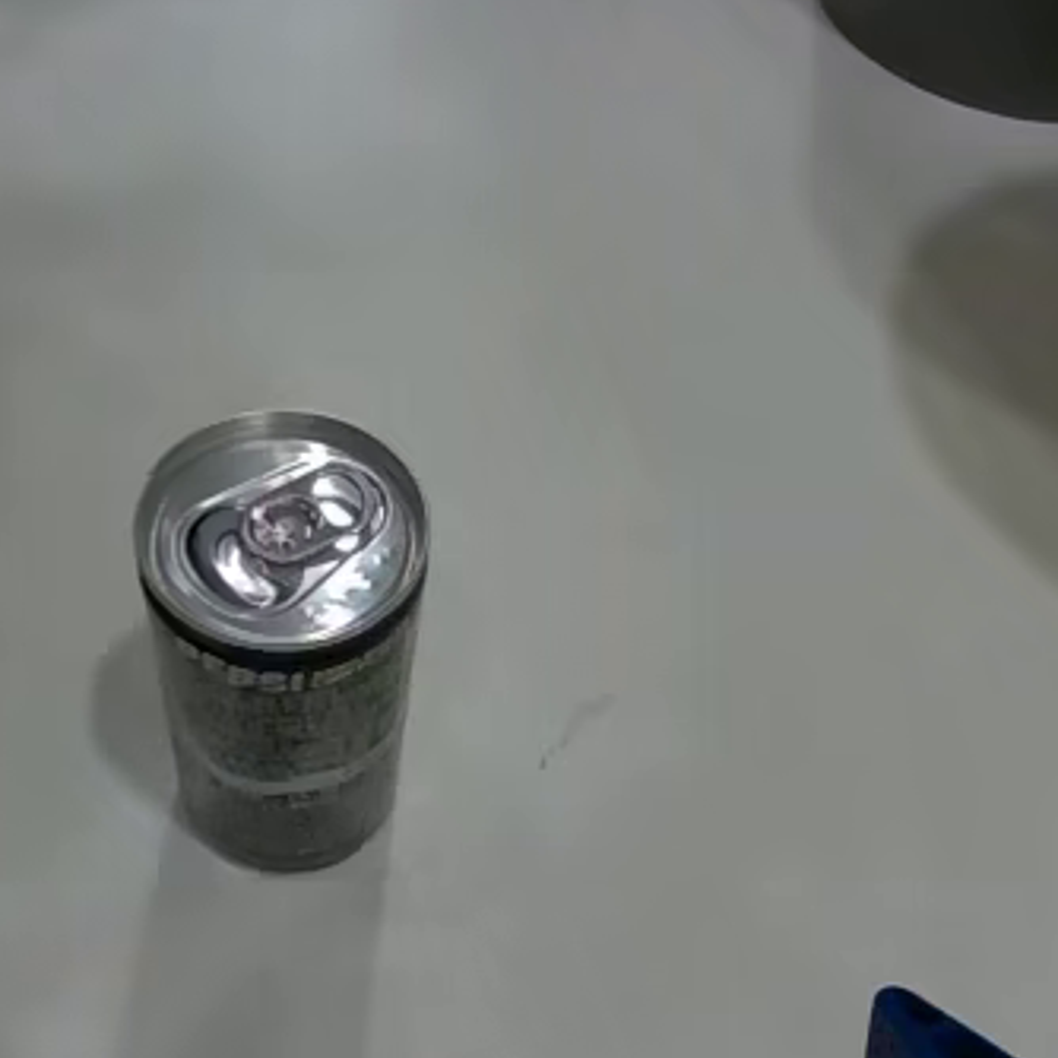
> Guess how far the can is from the lens. In centimetres, please. Format: JSON
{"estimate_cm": 21.1}
> Before the grasp: does the can fit within a 6 centimetres grip aperture? Format: JSON
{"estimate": true}
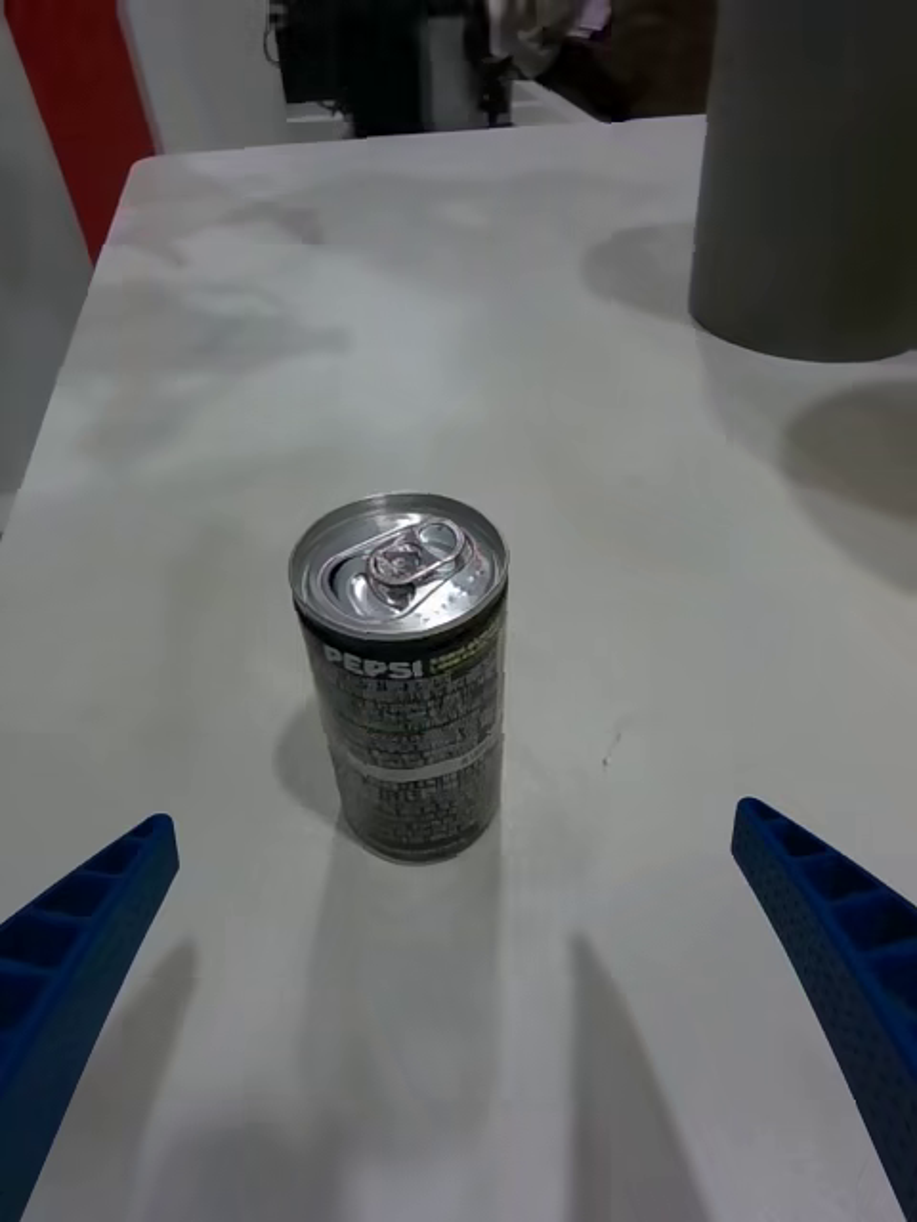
> Guess how far the can is from the lens. In centimetres, please. Format: JSON
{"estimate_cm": 17.5}
